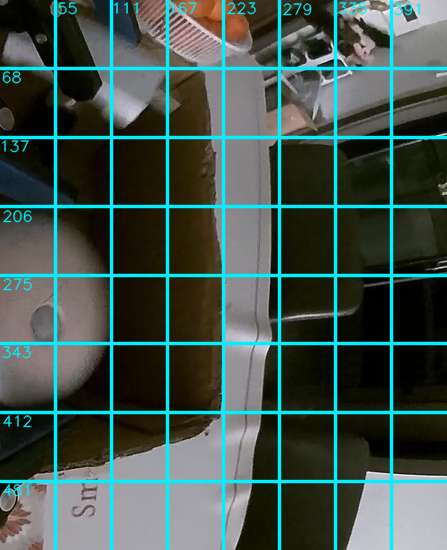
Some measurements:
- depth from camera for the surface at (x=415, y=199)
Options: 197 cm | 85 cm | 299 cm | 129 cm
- 129 cm
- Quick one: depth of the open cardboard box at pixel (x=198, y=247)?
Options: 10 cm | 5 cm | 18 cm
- 18 cm
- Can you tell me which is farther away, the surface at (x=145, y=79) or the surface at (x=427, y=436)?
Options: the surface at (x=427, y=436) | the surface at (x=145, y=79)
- the surface at (x=427, y=436)
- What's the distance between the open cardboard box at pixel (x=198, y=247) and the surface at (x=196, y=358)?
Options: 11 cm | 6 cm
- 6 cm
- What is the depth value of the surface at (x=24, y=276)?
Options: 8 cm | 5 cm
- 8 cm
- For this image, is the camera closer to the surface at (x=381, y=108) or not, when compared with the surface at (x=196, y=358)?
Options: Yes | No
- No
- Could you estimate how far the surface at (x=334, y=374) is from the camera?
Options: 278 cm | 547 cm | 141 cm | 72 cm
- 141 cm
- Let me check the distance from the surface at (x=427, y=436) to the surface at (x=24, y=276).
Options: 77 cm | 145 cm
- 145 cm
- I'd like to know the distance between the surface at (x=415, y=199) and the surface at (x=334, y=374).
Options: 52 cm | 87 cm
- 87 cm
